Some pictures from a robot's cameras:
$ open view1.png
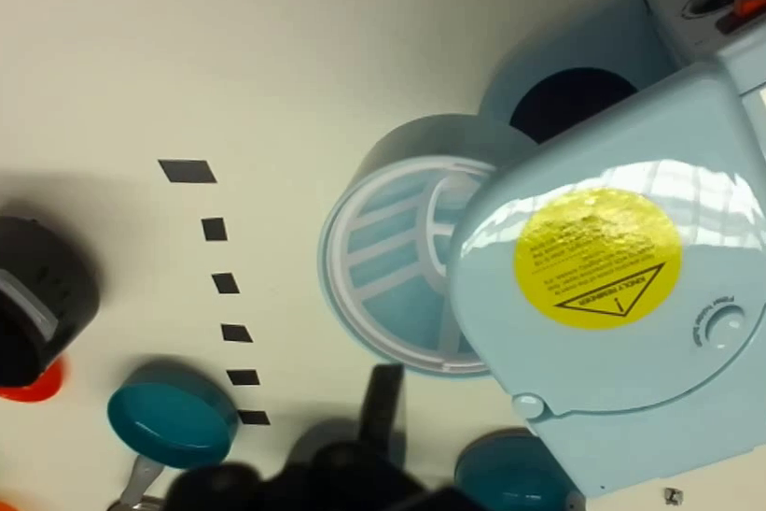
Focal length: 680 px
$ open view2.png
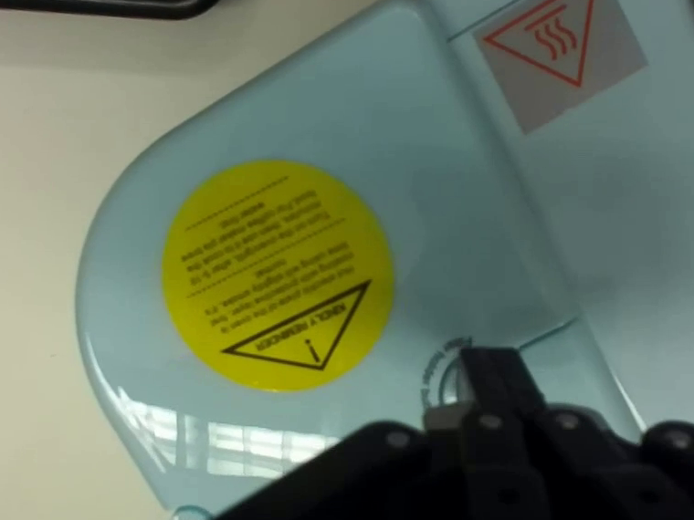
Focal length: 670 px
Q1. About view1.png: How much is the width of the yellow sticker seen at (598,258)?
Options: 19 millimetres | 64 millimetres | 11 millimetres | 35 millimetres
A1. 64 millimetres

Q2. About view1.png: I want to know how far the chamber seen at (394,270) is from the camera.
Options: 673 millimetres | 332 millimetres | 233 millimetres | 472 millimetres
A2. 332 millimetres

